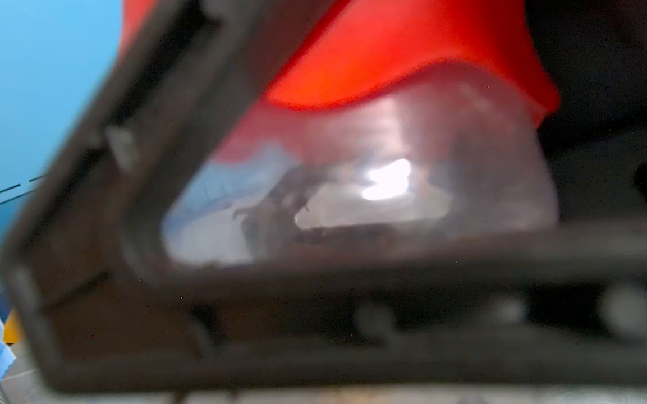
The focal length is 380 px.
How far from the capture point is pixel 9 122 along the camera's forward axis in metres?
0.427

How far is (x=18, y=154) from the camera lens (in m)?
0.437

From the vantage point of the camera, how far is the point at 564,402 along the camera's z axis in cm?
29.5

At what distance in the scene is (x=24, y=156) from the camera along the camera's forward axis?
1.448 ft

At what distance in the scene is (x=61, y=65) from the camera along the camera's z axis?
461 millimetres

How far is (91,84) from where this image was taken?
49.3 centimetres

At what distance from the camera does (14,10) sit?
0.418 m

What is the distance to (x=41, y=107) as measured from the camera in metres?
0.450
